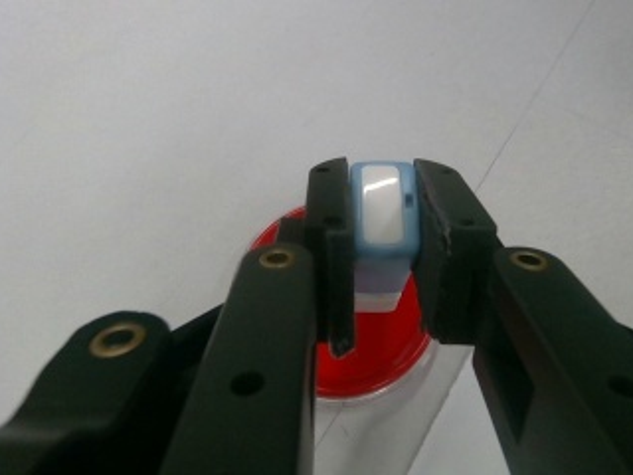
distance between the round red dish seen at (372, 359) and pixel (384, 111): 12.4 cm
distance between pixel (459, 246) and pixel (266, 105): 16.0 cm
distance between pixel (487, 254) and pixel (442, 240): 0.9 cm
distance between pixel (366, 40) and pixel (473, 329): 19.6 cm
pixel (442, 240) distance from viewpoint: 8.5 cm
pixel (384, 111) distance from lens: 21.3 cm
